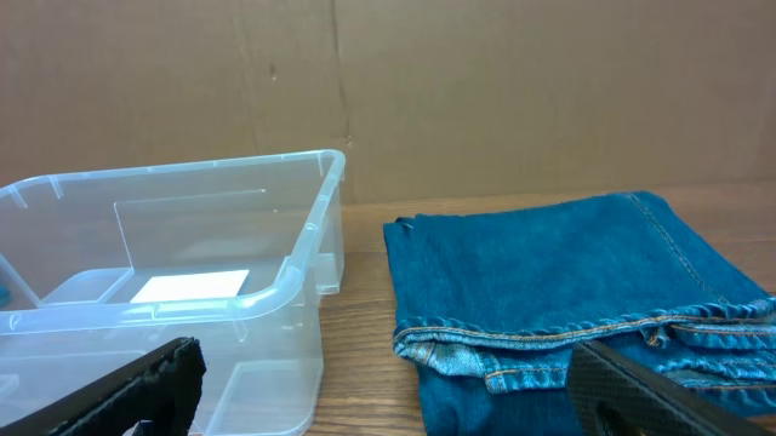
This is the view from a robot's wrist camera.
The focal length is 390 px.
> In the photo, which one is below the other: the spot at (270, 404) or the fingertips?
the spot at (270, 404)
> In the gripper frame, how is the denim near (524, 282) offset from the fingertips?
right 4.7 in; down 4.7 in; forward 8.3 in
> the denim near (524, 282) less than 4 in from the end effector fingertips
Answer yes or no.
no
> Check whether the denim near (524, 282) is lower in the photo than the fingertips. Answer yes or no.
no
